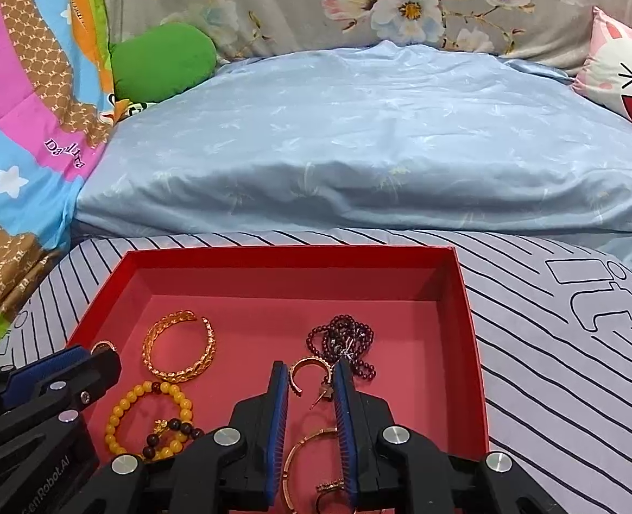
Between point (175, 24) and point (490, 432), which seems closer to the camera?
point (490, 432)

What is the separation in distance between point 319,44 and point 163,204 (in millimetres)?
846

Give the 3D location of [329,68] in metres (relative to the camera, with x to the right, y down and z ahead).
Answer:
(0.036, -0.478, 0.755)

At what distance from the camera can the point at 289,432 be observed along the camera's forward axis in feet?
0.550

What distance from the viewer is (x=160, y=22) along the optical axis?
2.766ft

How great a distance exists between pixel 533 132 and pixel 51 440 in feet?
1.846

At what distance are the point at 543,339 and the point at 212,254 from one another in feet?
0.779

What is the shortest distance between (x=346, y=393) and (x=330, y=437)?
0.292 feet

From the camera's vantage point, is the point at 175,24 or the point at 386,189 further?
the point at 175,24

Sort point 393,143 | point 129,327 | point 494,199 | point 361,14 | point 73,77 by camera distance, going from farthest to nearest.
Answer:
point 361,14, point 73,77, point 393,143, point 494,199, point 129,327

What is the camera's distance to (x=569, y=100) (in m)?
0.583

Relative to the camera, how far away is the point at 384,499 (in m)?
0.058

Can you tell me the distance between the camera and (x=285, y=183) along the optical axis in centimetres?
35.7

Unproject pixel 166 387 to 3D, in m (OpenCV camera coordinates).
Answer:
(-0.097, 0.083, 0.191)

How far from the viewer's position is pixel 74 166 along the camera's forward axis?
45.4cm

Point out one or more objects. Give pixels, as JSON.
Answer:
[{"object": "open gold hoop earring", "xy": [310, 361]}, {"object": "thin gold bangle", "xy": [294, 467]}, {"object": "yellow bead bracelet", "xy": [114, 419]}]

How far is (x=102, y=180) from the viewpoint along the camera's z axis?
0.420 m

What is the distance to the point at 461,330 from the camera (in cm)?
16.3
